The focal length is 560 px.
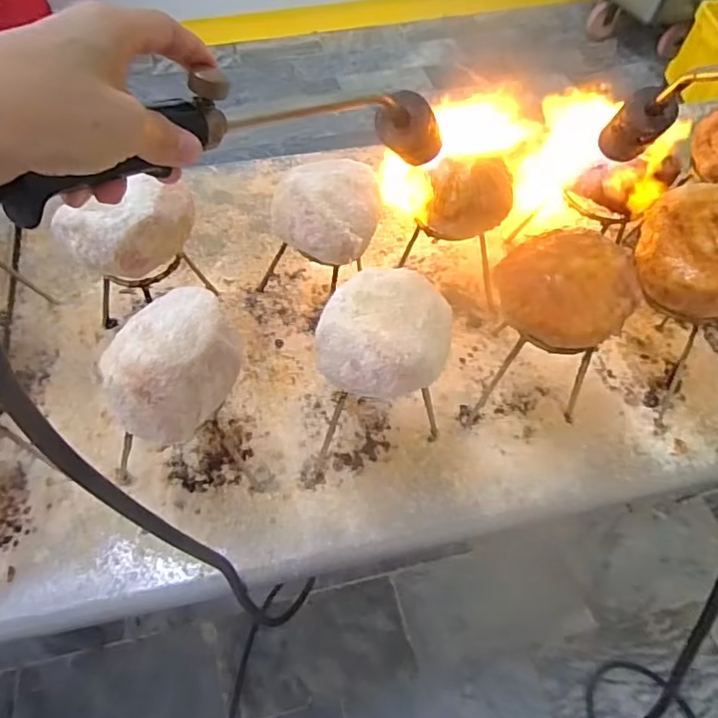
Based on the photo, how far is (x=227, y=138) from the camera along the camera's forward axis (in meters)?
2.349

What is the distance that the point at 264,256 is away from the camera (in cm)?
86.6

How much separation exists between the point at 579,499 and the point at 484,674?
779 mm

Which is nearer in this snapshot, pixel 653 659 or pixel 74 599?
pixel 74 599

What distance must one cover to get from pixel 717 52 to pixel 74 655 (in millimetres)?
2750

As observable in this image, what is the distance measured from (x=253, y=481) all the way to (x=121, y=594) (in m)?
0.179

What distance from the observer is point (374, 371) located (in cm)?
49.3

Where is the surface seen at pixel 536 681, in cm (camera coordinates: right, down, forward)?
(36.4, 67.4, 127.6)

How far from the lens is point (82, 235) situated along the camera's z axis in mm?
547

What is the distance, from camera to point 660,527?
1484mm

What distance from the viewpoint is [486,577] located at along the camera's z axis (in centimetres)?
137.2

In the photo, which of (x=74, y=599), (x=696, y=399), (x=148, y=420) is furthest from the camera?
(x=696, y=399)

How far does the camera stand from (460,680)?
1.266 metres

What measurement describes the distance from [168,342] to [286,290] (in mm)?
386

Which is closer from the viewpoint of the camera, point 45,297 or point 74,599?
point 74,599

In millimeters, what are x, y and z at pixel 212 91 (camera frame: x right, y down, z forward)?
(-70, -127, 251)

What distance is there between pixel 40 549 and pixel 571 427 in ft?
2.101

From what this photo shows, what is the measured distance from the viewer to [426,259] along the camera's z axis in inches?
34.99

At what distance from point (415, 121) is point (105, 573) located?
1.834 feet

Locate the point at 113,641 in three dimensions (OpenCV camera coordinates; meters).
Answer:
(-0.557, 0.628, 1.264)

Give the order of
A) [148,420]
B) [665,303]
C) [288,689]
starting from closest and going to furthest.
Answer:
[148,420], [665,303], [288,689]

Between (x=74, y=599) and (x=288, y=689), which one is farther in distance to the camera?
(x=288, y=689)

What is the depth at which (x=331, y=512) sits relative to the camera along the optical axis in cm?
65.2
